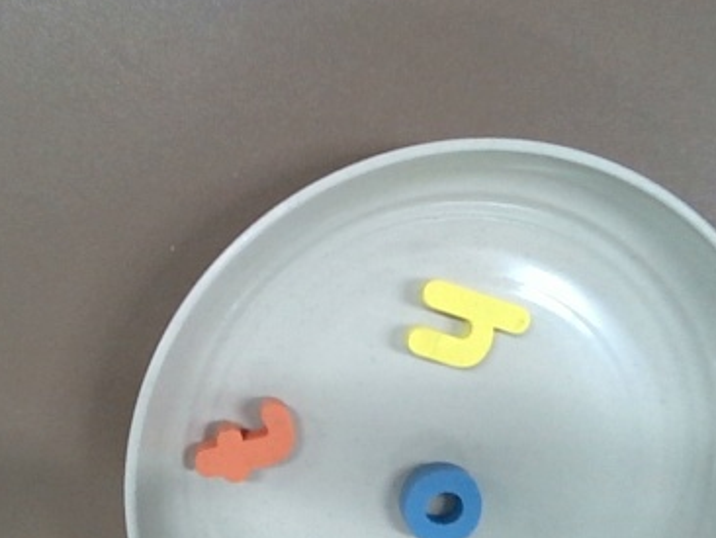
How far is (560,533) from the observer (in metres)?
0.239

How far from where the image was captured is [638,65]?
0.776ft

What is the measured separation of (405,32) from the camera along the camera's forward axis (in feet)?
0.744

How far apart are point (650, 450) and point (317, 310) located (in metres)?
0.115

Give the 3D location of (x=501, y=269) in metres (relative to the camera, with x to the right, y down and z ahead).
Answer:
(0.043, 0.000, 0.229)

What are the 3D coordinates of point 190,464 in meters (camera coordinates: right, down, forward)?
(-0.049, 0.057, 0.216)

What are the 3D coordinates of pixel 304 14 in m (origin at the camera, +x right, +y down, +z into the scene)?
(-0.016, -0.072, 0.223)

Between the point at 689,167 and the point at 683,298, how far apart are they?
0.139 feet

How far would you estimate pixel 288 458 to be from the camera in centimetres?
22.5

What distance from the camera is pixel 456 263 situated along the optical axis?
0.227 meters

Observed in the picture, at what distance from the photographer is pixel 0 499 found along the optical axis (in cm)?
22.1

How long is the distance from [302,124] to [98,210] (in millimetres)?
64

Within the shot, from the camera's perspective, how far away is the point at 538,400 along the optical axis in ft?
0.770

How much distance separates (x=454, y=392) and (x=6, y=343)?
135 mm

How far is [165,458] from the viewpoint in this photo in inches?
8.26

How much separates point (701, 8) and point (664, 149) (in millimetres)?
42

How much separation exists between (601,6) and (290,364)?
0.460 ft

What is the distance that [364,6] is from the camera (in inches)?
8.85
